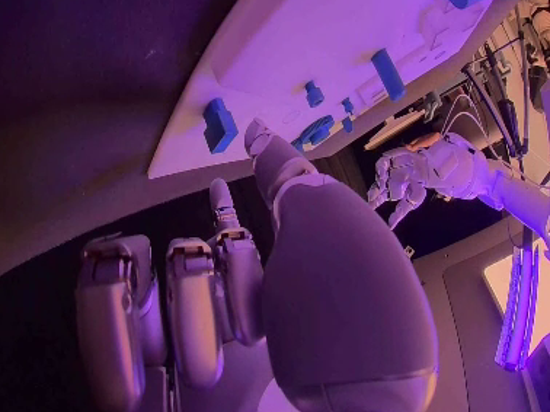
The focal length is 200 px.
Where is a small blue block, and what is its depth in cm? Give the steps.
Position in the image: (221, 128)
Edges: (210, 102), (225, 147)
Span in pixels = √((225 - 210)² + (147 - 102)²) = 47 px
True span ≈ 2.8 cm
Distance = focal length · true span / span in pixels = 200 · 2.8 / 47 = 11.9 cm
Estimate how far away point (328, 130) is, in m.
0.29
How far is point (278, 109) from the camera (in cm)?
18.1
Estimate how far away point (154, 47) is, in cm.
6.9
